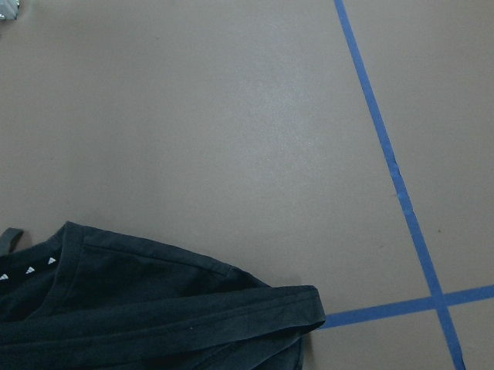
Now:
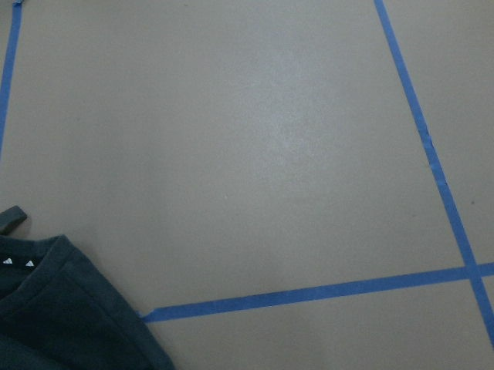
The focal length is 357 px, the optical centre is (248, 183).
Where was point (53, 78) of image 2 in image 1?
[24, 114]
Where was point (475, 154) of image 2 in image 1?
[442, 182]
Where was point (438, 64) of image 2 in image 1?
[405, 92]
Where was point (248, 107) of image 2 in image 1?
[219, 140]
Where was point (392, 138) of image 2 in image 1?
[360, 168]
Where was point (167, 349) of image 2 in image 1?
out of view
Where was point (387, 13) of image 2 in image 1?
[355, 41]
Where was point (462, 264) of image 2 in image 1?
[429, 294]
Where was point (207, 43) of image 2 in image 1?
[178, 75]
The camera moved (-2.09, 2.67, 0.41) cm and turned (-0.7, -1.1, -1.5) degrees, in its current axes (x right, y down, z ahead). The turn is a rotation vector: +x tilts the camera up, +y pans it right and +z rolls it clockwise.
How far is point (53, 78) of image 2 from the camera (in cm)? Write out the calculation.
In image 1: (24, 114)
Lens distortion: small
Without the rotation = (24, 114) rotated by (0.7, 1.1, 1.5) degrees = (35, 105)
Parallax in y = 105 - 78 = 27 px
Pixels from centre = 105 - 183 = -78 px
Depth = (focal length * move down - pixels from centre * move ahead) / parallax = (357 * 2.67 - (-78) * 0.41) / 27 = (953.19 - (-31.98)) / 27 = 985.17 / 27 = 36.5 cm
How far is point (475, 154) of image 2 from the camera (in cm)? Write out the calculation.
In image 1: (442, 182)
Lens distortion: small
Without the rotation = (442, 182) rotated by (0.7, 1.1, 1.5) degrees = (451, 183)
Parallax in y = 183 - 154 = 29 px
Pixels from centre = 183 - 183 = 0 px
Depth = (focal length * move down - pixels from centre * move ahead) / parallax = (357 * 2.67 - 0 * 0.41) / 29 = (953.19 - 0) / 29 = 953.19 / 29 = 32.9 cm
